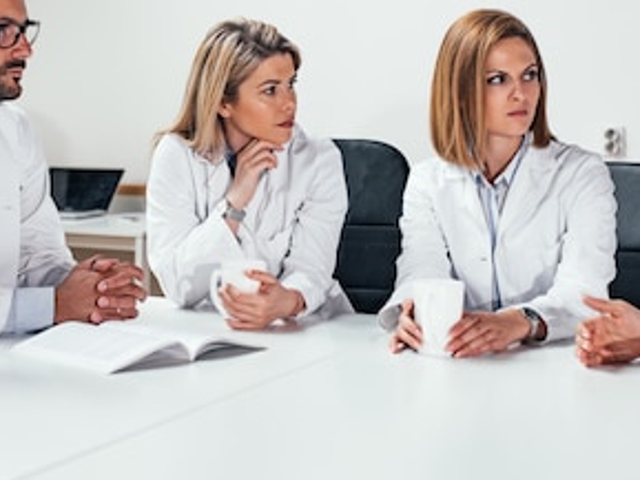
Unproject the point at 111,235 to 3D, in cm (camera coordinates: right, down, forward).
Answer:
(-64, -1, 393)

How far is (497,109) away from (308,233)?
1.60 feet

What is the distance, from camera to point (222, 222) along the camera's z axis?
261 centimetres

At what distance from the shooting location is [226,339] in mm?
2033

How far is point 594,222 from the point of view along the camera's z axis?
248 centimetres

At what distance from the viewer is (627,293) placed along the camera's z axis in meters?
2.73

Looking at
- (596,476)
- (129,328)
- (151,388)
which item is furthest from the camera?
(129,328)

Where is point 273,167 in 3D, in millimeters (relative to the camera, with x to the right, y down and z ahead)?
(-101, -158, 2757)

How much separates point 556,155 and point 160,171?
837 millimetres

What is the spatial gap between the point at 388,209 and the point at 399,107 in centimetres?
120

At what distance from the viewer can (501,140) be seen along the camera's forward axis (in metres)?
2.60

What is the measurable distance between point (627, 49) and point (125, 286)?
7.12 feet

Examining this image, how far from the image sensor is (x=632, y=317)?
2.00 meters

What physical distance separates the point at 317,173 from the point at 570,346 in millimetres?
819

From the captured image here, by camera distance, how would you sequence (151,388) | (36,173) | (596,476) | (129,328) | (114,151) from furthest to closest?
(114,151)
(36,173)
(129,328)
(151,388)
(596,476)

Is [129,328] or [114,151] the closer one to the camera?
[129,328]

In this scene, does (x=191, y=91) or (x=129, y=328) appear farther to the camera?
(x=191, y=91)

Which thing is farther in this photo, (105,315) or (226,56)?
(226,56)

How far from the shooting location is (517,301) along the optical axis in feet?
8.38

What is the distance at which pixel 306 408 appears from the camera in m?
1.64

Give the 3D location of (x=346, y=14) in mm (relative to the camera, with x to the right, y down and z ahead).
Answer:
(89, -757, 4254)

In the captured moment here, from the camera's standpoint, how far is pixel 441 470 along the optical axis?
53.4 inches

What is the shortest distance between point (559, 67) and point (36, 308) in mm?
2286
